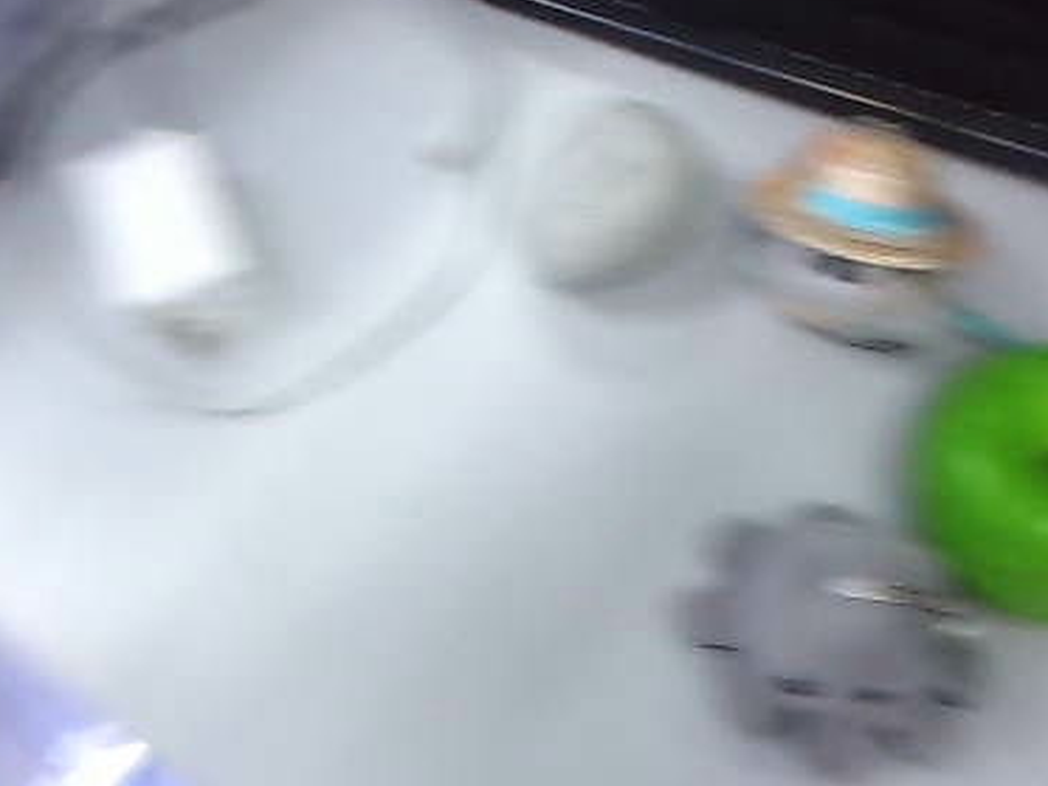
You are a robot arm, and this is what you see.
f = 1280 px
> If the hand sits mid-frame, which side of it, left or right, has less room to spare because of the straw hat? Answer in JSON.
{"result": "right"}
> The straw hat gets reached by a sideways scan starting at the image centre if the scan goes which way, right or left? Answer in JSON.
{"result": "right"}
